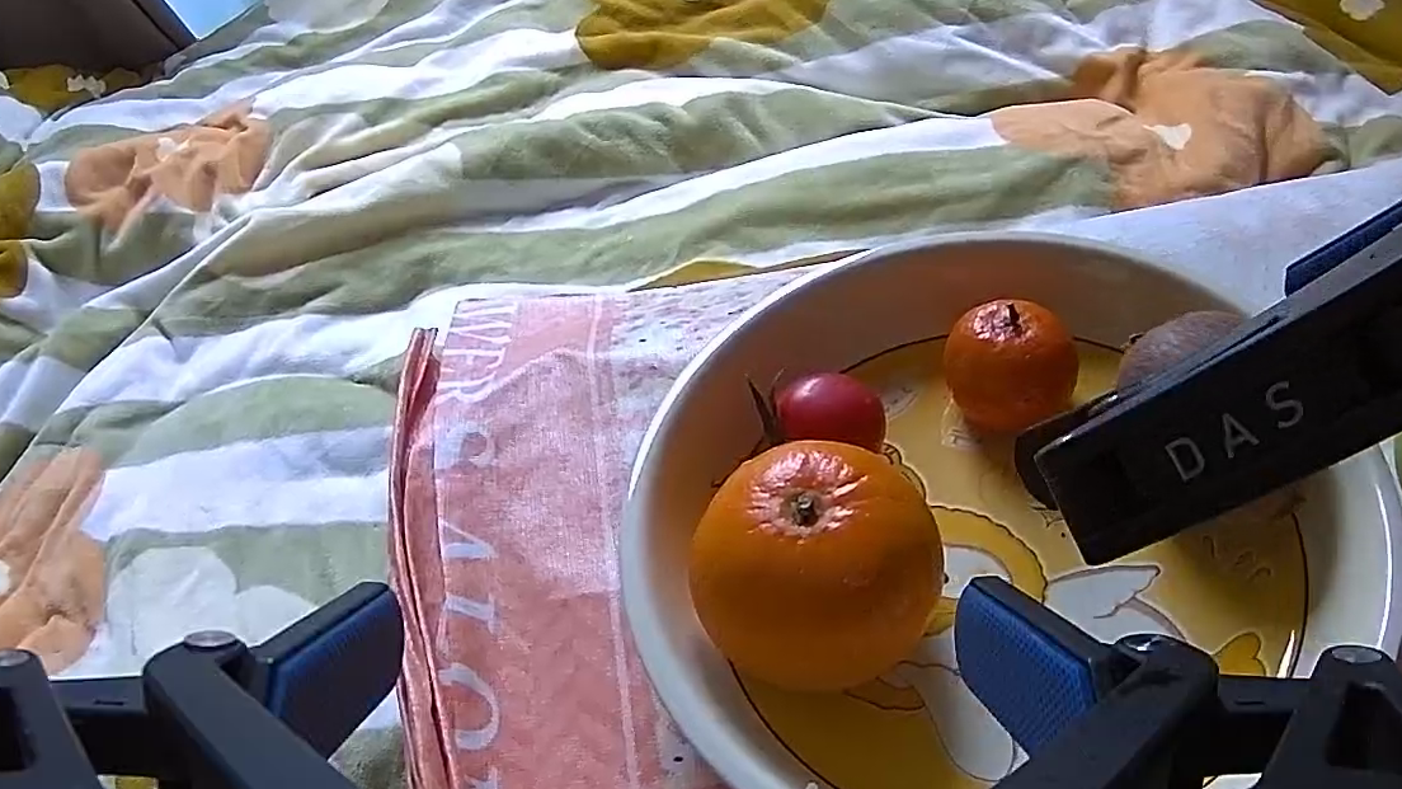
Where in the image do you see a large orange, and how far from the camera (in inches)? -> (812, 564), 7.7 inches
